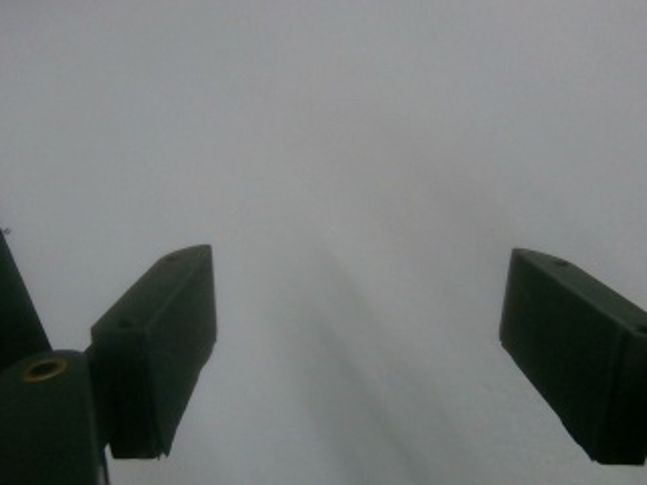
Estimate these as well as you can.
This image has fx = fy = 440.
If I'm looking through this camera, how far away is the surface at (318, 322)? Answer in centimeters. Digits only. 18.0
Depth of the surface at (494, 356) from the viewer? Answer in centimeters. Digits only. 17.7
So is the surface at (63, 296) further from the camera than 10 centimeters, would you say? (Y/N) Y.
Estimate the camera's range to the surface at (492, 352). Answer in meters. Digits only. 0.178
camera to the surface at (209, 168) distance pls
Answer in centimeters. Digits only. 21.1
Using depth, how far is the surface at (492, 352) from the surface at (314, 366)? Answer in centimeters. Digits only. 7.2
